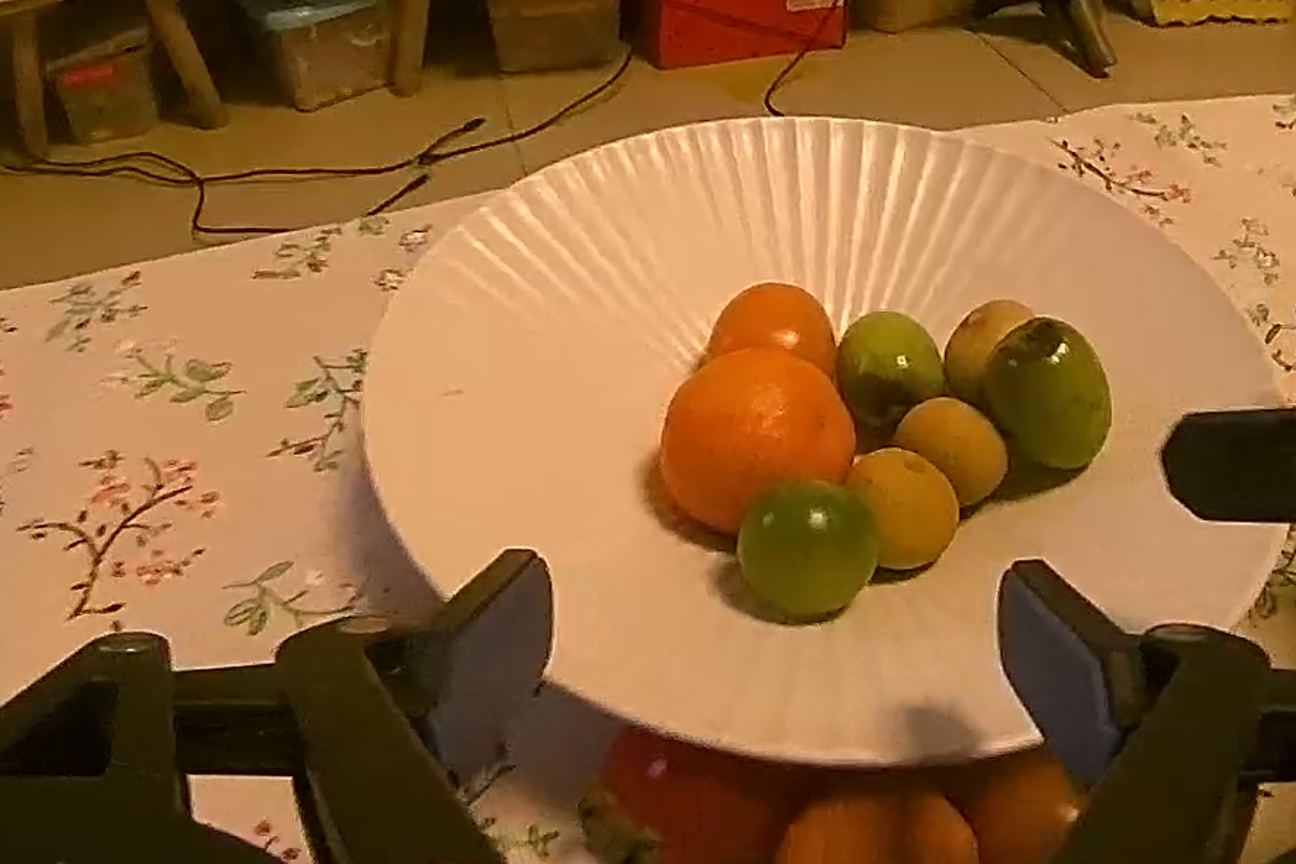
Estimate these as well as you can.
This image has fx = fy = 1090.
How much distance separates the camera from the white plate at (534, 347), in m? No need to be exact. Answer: Approximately 0.26 m.
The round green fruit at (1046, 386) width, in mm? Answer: Approximately 27 mm.
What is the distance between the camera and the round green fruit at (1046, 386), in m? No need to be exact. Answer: Approximately 0.23 m.
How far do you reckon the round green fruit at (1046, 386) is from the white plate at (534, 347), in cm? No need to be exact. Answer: Approximately 12 cm.
